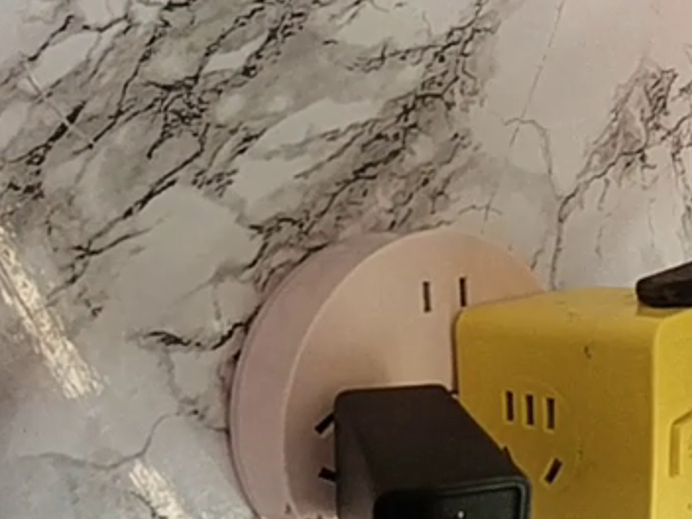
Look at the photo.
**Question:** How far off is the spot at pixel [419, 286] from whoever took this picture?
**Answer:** 16.5 cm.

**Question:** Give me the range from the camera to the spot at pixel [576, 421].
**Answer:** 13.7 cm.

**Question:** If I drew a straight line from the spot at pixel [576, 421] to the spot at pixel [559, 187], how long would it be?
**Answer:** 12.9 cm.

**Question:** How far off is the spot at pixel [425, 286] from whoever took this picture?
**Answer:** 16.7 cm.

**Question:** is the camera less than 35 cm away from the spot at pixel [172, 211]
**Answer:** Yes.

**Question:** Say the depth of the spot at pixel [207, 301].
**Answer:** 17.0 cm.

